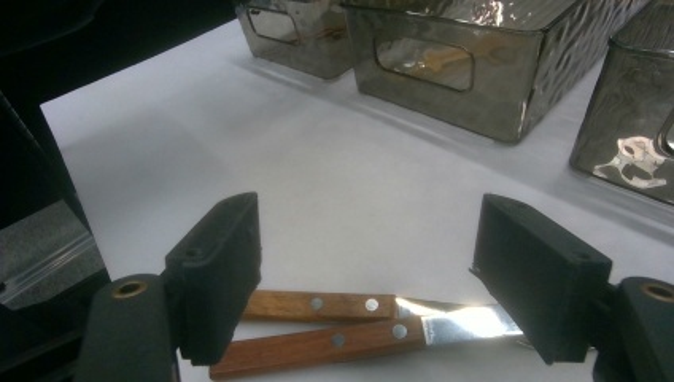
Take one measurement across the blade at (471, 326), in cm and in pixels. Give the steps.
True span ≈ 1.3 cm
Opposite edges: (469, 307), (473, 340)
Span in the image = √((473 - 469)² + (340 - 307)²) = 33 px
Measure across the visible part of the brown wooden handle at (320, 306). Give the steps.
True span ≈ 1.2 cm
Opposite edges: (320, 320), (321, 293)
Span in the image = √((321 - 320)² + (320 - 293)²) = 27 px
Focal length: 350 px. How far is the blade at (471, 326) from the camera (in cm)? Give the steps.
Distance from the camera = focal length · true span / span in the image = 350 · 1.3 / 33 = 13.8 cm
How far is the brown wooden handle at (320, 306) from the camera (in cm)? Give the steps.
Distance from the camera = focal length · true span / span in the image = 350 · 1.2 / 27 = 15.6 cm
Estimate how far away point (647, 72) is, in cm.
14.9
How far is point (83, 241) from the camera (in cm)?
121.0
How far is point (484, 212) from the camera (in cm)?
9.6
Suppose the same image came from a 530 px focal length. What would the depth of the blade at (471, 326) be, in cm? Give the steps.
Distance from the camera = focal length · true span / span in the image = 530 · 1.3 / 33 = 20.9 cm
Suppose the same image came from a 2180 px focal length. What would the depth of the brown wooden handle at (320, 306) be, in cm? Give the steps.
Distance from the camera = focal length · true span / span in the image = 2180 · 1.2 / 27 = 96.9 cm
